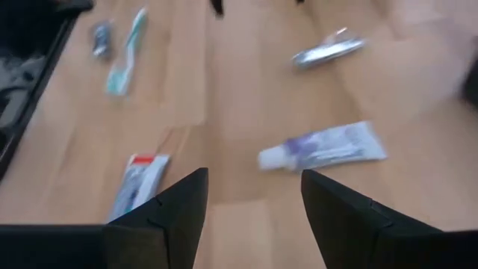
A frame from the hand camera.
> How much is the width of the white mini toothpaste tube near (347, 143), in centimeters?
About 2.8 cm across.
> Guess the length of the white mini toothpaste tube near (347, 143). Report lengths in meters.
around 0.102 m
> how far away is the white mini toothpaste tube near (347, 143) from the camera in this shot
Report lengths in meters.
It's about 0.191 m away.
